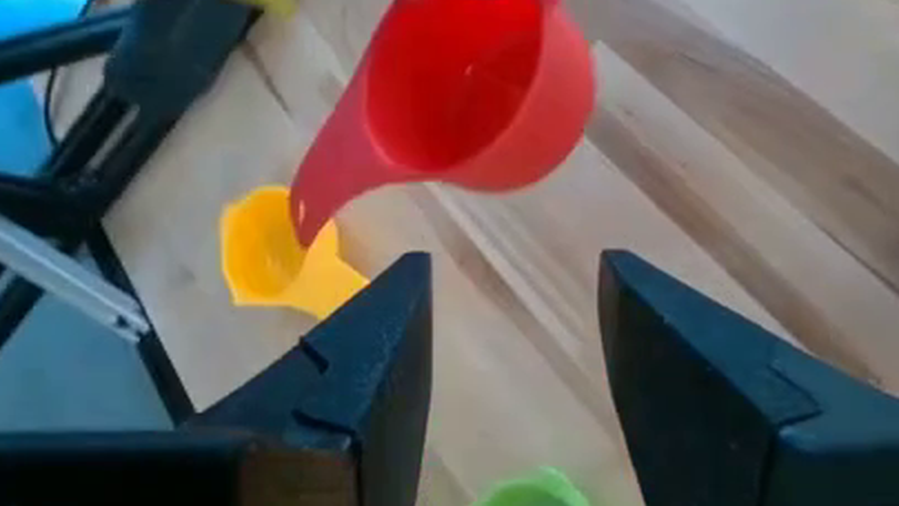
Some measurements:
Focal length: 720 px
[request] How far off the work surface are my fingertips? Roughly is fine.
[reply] 270 millimetres
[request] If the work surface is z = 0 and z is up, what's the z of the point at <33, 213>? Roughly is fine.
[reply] 53 millimetres
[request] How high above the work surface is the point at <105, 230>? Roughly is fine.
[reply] 0 millimetres
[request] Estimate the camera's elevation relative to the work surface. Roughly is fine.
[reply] 373 millimetres
